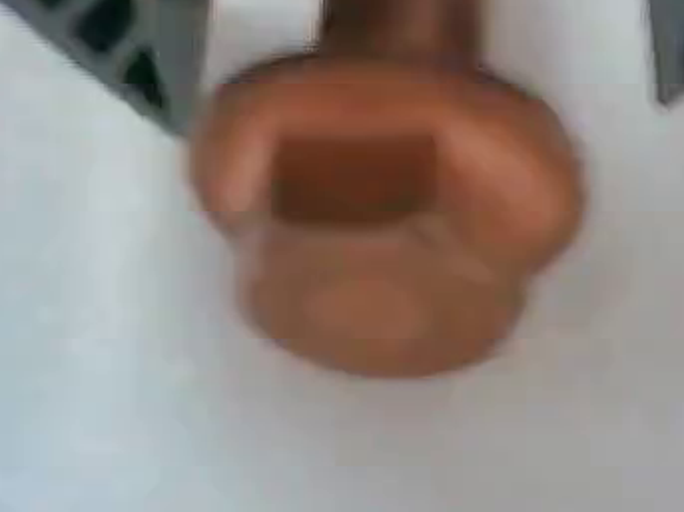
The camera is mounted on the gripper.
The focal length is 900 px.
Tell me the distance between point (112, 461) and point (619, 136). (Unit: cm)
8.1
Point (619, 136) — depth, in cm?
10.2
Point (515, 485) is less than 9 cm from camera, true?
No.
